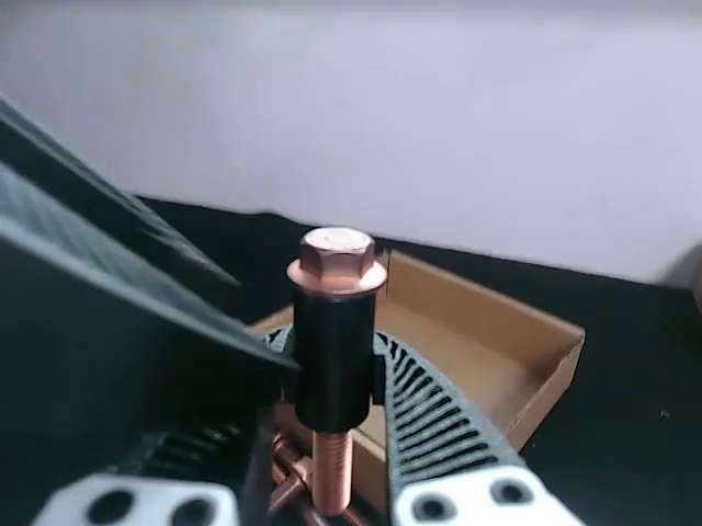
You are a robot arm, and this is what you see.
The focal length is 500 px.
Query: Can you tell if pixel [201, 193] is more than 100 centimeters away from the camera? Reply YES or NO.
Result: NO
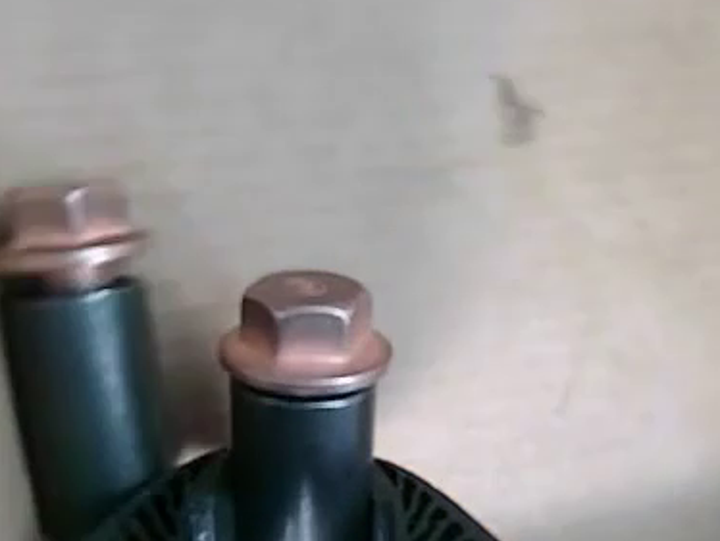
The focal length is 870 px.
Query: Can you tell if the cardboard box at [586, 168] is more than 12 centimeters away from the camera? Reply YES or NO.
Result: YES
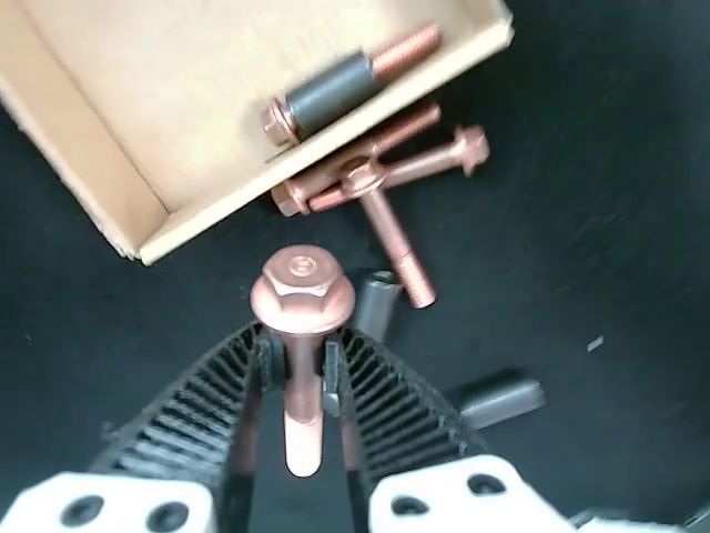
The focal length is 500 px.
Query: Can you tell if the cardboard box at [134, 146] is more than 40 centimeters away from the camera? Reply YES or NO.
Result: NO
